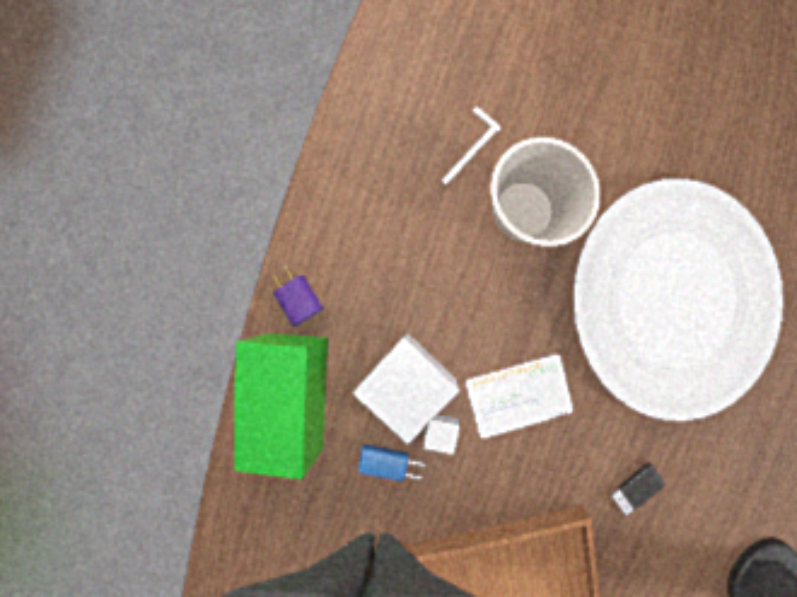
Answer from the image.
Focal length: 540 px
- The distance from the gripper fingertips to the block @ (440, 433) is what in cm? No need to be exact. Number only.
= 32
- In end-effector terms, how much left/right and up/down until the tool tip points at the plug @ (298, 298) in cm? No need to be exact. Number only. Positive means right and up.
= [-9, +7]
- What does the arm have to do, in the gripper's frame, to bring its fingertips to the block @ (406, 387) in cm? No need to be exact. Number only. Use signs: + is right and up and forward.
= [+0, +0, +28]
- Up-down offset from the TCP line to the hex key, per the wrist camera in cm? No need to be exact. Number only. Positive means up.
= +20
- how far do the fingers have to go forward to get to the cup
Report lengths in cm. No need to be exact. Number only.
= 32
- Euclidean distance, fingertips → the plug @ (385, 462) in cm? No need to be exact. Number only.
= 33
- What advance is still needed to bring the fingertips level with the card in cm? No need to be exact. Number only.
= 33
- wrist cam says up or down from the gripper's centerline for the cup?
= up
